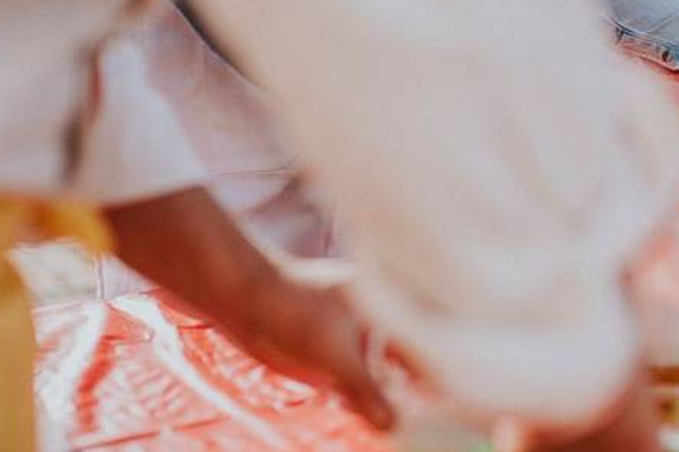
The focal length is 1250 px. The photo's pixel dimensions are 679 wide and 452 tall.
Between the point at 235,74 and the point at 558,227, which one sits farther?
the point at 235,74

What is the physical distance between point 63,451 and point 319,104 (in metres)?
0.80

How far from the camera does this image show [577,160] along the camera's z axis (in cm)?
62

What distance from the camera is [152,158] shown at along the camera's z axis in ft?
3.07

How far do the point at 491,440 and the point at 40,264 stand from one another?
152 inches

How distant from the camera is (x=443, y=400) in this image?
0.76 metres

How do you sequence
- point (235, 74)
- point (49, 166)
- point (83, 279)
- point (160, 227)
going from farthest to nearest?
point (83, 279) → point (235, 74) → point (160, 227) → point (49, 166)

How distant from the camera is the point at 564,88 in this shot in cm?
62

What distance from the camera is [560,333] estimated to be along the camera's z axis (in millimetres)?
616

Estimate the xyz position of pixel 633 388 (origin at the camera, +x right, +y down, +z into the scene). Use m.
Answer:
(0.17, 0.09, 0.72)

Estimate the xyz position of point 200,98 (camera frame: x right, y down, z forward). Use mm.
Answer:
(-241, -222, 2189)

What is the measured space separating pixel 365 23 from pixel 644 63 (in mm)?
1841

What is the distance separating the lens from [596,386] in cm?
63

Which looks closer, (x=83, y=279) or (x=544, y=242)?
(x=544, y=242)

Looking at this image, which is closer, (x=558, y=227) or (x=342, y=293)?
(x=558, y=227)

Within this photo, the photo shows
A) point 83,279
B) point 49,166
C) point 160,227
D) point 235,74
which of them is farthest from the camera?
point 83,279

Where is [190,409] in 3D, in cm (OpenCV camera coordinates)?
(-16, 20, 139)

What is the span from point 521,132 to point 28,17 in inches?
12.4

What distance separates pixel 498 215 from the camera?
23.9 inches

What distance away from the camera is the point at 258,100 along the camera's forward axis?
7.14 feet

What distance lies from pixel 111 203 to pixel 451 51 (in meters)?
0.43

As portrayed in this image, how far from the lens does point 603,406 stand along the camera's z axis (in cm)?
65

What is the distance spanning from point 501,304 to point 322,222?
164 centimetres
